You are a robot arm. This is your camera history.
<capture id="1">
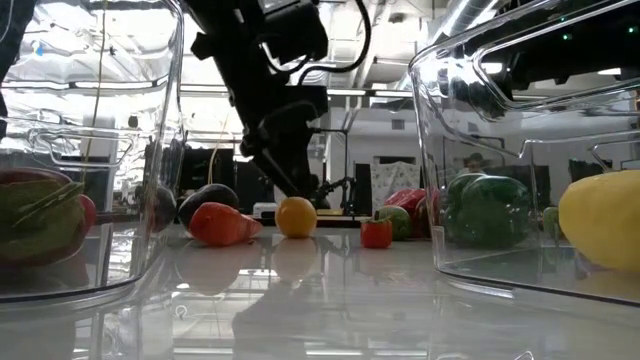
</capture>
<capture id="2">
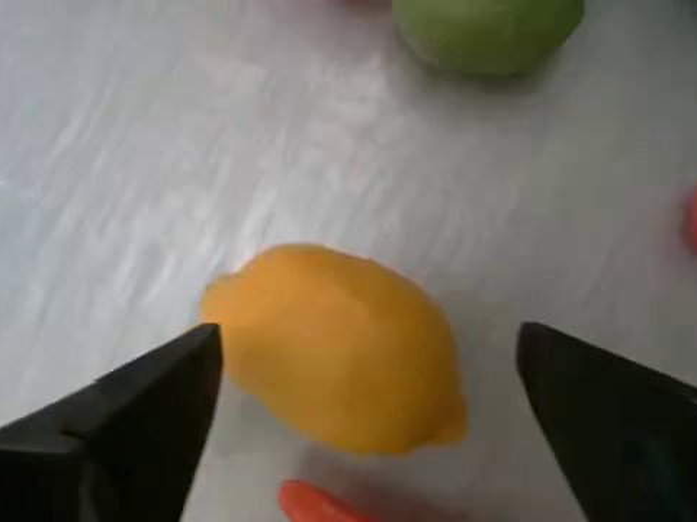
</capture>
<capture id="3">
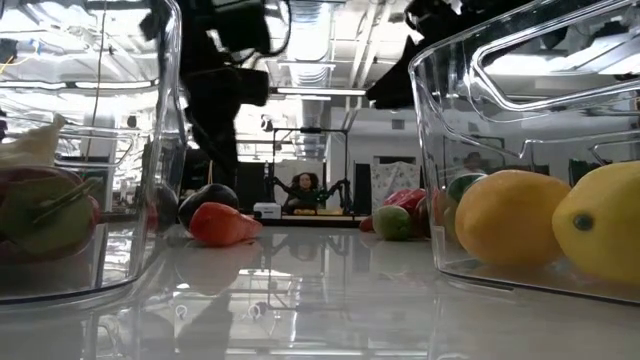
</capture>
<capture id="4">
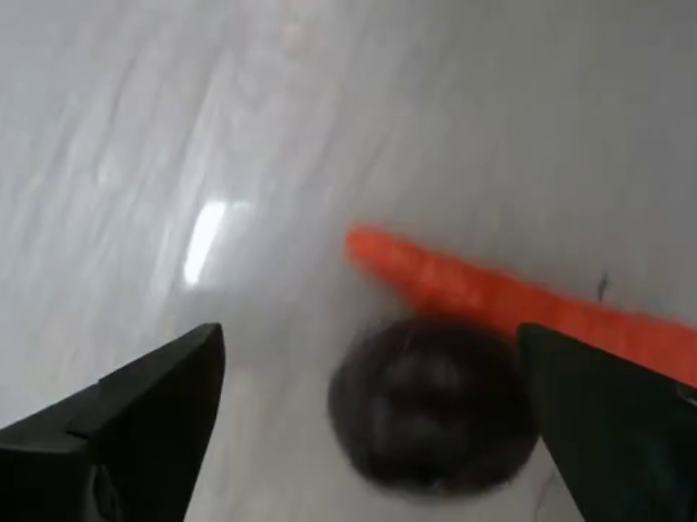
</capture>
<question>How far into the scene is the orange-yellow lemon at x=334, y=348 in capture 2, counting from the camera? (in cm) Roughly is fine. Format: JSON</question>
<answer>{"answer_cm": 11}</answer>
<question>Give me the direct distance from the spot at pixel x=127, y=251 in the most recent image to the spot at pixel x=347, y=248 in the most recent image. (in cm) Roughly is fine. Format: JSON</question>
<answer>{"answer_cm": 9}</answer>
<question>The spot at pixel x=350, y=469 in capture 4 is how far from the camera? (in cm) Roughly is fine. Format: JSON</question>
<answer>{"answer_cm": 20}</answer>
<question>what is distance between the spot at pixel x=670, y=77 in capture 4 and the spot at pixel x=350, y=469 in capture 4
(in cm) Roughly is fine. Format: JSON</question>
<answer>{"answer_cm": 22}</answer>
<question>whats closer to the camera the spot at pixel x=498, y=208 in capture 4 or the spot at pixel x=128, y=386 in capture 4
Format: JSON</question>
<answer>{"answer": "spot at pixel x=128, y=386 in capture 4"}</answer>
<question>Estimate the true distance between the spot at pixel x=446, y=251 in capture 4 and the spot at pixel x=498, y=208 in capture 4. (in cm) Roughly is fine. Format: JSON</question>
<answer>{"answer_cm": 3}</answer>
